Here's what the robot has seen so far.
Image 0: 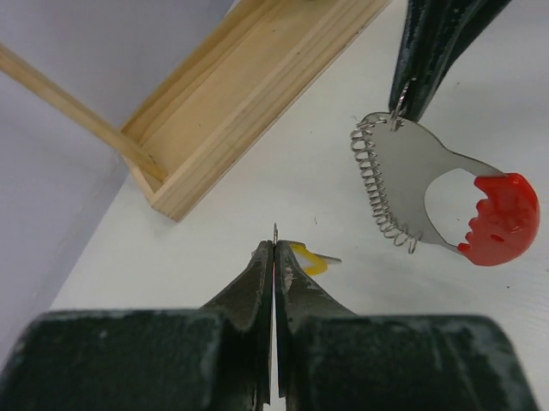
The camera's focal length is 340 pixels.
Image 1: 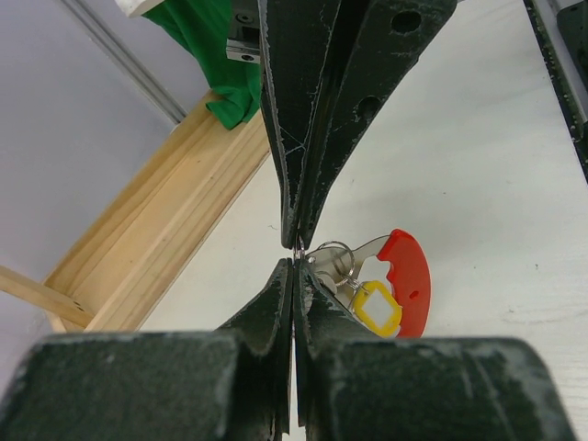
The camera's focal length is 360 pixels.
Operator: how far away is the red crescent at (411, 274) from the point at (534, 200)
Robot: 15.3 centimeters
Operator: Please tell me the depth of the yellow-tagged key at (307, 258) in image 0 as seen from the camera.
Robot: 15.8 centimeters
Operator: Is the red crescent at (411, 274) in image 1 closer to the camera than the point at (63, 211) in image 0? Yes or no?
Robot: yes
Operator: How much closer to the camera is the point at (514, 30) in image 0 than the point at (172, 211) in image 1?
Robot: 23.5 centimeters
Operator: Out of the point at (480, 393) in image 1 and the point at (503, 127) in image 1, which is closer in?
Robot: the point at (480, 393) in image 1
